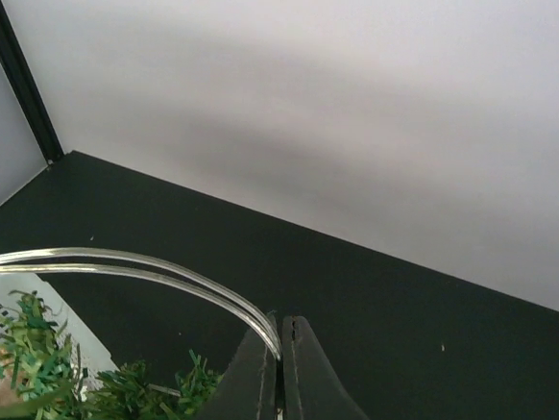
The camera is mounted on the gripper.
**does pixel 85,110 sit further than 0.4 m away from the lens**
Yep.

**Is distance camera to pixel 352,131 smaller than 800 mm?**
Yep.

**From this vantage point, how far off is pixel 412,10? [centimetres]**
41.0 cm.

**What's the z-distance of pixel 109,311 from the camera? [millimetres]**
562 mm.

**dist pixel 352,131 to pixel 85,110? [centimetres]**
51.0 cm.

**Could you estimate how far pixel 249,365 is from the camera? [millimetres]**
68 mm.

